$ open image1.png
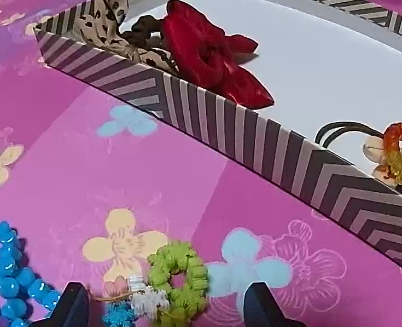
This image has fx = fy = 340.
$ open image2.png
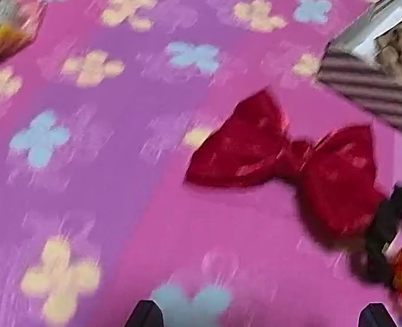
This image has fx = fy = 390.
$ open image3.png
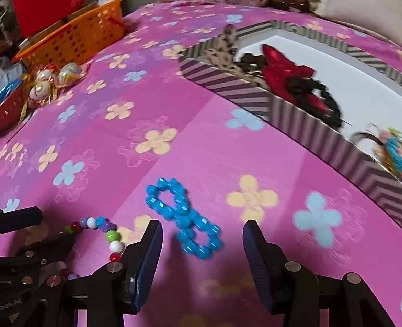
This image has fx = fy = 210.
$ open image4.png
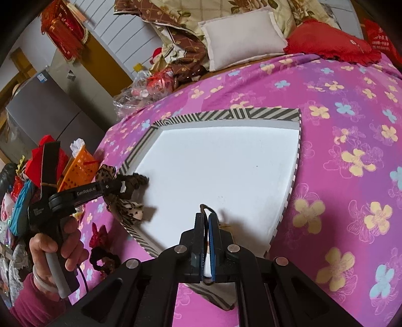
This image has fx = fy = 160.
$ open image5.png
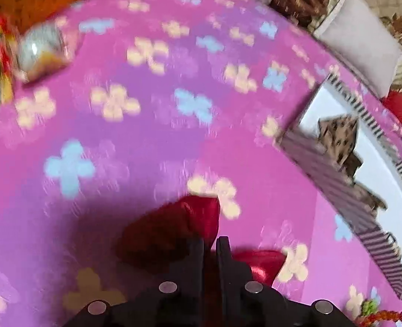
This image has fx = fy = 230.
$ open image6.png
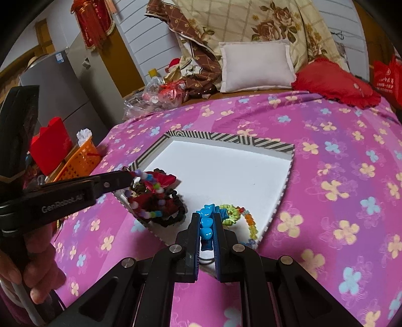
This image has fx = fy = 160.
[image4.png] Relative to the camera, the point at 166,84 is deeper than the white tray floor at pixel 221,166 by 0.49 m.
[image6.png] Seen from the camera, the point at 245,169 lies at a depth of 0.27 m.
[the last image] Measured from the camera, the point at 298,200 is 0.19 m away.
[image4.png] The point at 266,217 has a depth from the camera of 0.15 m.
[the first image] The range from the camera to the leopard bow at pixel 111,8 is 0.23 m.
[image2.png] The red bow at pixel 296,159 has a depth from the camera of 0.19 m.
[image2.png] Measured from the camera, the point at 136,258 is 0.17 m away.
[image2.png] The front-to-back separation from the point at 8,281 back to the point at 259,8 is 0.16 m.
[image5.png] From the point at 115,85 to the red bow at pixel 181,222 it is 0.14 m.
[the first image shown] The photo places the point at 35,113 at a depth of 0.21 m.
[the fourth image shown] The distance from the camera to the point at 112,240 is 0.25 m.
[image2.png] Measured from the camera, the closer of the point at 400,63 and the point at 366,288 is the point at 366,288.
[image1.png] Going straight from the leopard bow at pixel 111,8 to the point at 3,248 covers 0.19 m.
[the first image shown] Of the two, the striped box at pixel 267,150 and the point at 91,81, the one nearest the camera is the striped box at pixel 267,150.
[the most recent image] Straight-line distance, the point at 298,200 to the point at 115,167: 0.52 m.
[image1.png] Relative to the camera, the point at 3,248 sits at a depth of 0.13 m.
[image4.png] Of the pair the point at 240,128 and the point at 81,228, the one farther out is the point at 81,228.
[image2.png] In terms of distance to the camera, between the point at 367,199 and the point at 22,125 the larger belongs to the point at 22,125.
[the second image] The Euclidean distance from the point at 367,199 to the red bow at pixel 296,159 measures 0.04 m.
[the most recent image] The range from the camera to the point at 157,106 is 0.81 m.
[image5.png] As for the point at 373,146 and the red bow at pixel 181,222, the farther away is the point at 373,146.
